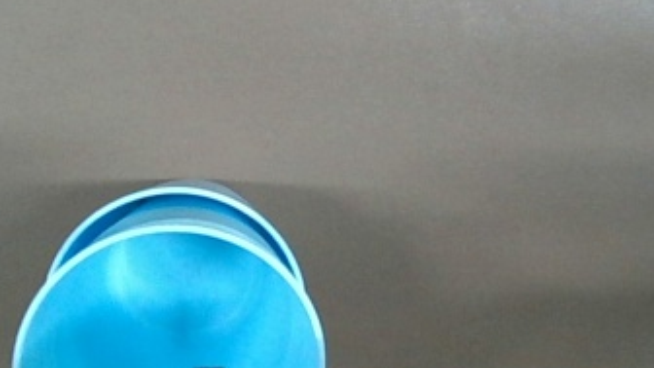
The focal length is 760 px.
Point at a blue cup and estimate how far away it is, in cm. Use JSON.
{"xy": [176, 283], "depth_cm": 28.8}
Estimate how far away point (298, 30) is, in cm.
29.6
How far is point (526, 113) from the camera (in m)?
0.313
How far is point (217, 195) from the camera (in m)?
0.275
